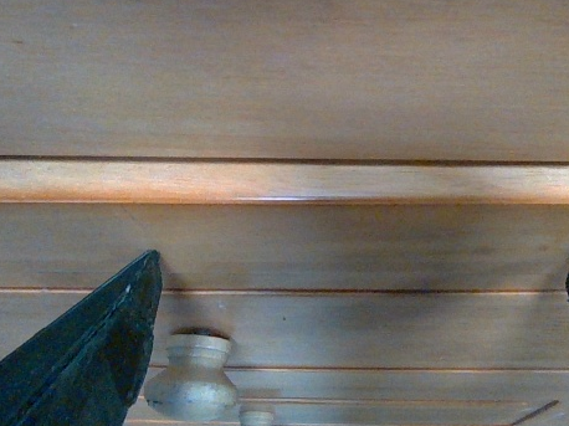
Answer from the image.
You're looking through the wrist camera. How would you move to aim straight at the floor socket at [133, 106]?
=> not found
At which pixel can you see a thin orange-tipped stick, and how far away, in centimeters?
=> thin orange-tipped stick not visible
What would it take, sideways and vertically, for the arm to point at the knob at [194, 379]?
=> 3.8 centimeters left and 4.0 centimeters down
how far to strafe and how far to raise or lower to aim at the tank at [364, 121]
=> not in view
